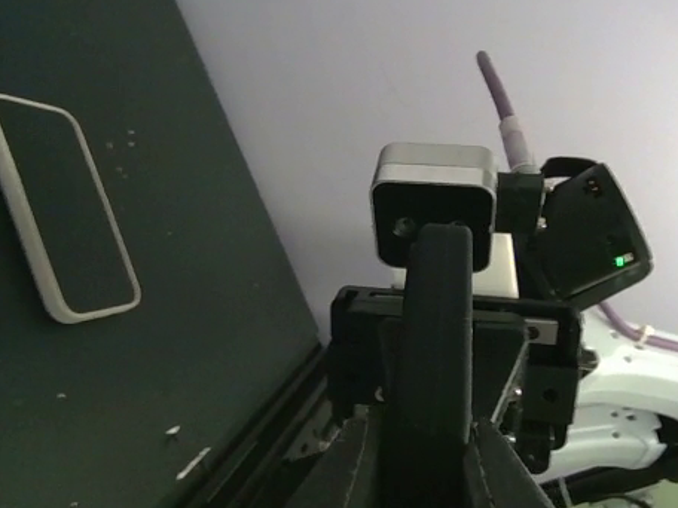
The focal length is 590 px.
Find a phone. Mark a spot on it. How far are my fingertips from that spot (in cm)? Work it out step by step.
Where the fingertips would meet: pixel (418, 447), depth: about 9.6 cm
Phone: pixel (58, 202), depth: about 38.7 cm
Forward = object depth - fingertip depth = 38.7 - 9.6 = 29.1 cm
Right of the fingertips: about -23.8 cm
Down from the fingertips: about -6.1 cm
Total distance = sqrt(forward^2 + right^2 + down^2) = sqrt(29.1^2 + (-23.8)^2 + (-6.1)^2) = 38.1 cm
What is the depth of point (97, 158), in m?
0.446
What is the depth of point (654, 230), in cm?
71.7
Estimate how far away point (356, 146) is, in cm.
77.8
